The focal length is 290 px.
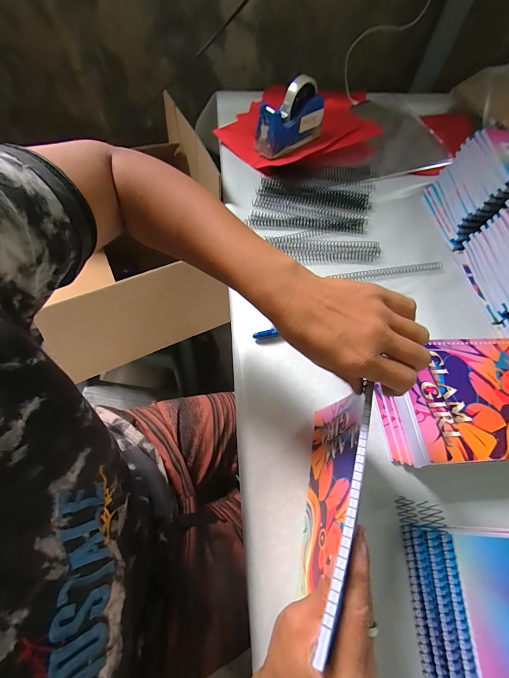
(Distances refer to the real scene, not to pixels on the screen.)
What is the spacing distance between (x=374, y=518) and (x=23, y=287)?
0.398m

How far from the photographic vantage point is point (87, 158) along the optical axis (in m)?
0.234

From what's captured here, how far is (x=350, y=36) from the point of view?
0.830 m

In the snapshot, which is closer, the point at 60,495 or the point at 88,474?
the point at 60,495

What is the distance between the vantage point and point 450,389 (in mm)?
350

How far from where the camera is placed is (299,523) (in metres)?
0.323

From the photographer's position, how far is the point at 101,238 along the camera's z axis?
0.850ft

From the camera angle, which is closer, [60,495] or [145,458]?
[60,495]

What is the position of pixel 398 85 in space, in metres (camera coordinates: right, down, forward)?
(0.439, -0.776, 0.891)

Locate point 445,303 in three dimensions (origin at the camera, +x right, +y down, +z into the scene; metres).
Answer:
(0.319, -0.059, 0.486)

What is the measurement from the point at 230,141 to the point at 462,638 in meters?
0.846

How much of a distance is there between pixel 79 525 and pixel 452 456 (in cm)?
35.5

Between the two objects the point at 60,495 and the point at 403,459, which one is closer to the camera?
the point at 60,495

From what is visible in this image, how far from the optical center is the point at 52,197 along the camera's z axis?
0.641ft

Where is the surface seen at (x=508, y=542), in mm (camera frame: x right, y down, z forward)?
(248, 198, 284)

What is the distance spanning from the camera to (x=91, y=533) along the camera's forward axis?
221 mm

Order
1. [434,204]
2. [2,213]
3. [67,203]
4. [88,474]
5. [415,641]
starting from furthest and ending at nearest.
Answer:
[434,204]
[415,641]
[88,474]
[67,203]
[2,213]

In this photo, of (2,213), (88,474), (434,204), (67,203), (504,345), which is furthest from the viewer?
(434,204)

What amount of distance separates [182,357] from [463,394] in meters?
0.711

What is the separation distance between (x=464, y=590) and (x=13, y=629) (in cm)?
35.1

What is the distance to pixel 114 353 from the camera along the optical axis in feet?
2.028

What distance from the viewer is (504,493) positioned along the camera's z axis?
0.350 metres

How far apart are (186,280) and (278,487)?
19.29 inches
